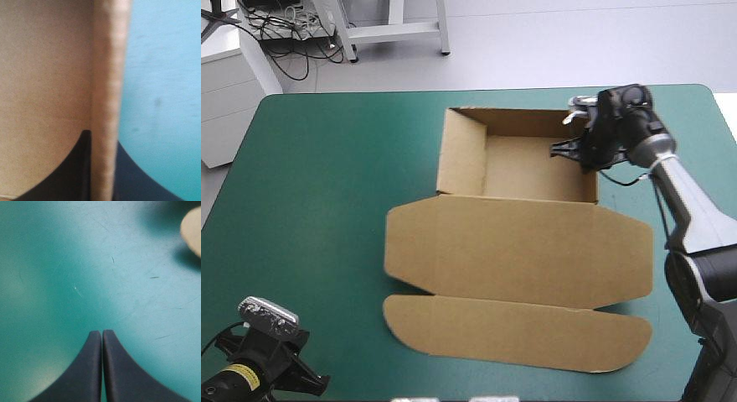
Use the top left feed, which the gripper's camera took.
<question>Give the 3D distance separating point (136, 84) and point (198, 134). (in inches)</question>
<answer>3.5 inches</answer>
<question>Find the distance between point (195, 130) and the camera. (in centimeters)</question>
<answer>Looks like 23.6 centimeters.</answer>
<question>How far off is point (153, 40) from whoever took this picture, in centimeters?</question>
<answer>Around 21.7 centimeters.</answer>
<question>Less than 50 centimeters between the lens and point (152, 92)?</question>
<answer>Yes.</answer>
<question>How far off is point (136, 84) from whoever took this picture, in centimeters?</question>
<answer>Depth: 22.6 centimeters.</answer>
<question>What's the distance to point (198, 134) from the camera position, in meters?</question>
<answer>0.237 meters, roughly.</answer>
